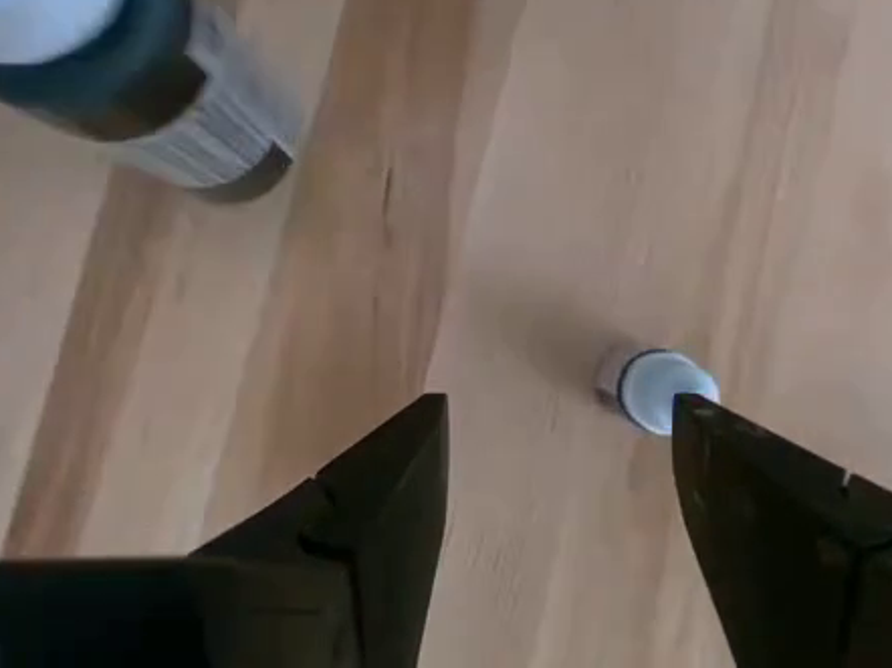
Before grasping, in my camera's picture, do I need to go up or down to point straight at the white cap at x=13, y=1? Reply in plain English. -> In the wrist camera frame, the gripper points at the white cap at x=13, y=1 by going up.
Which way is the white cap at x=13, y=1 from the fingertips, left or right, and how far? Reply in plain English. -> The sideways correction needed to align the end effector with the white cap at x=13, y=1 is 6.5 cm left.
